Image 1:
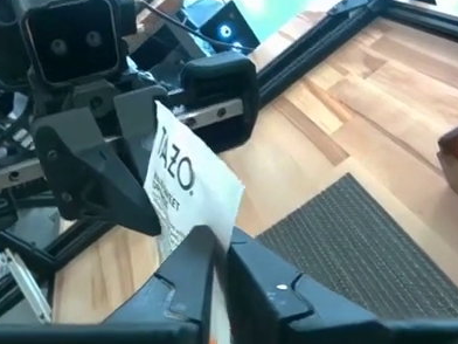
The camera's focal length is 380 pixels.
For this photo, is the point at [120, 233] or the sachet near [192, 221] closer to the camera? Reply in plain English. Pretty sure it's the sachet near [192, 221].
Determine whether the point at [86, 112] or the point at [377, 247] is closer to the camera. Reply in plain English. the point at [86, 112]
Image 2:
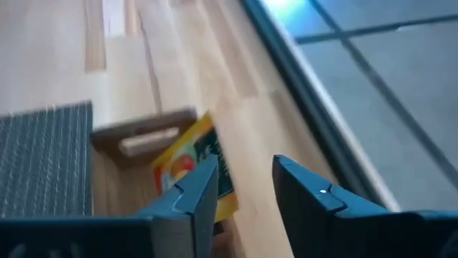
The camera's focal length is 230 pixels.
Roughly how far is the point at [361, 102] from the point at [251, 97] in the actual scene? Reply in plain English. It comes to 134.1 centimeters.
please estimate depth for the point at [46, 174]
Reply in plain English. It's about 19.3 centimeters away.
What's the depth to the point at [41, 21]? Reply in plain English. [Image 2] 28.7 centimeters.
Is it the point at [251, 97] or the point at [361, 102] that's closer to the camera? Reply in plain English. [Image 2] The point at [251, 97] is closer to the camera.
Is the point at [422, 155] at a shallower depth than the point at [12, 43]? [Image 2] no
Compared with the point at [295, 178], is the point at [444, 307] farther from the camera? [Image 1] no
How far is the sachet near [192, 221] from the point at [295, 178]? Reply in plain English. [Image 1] I get 41.3 centimeters.
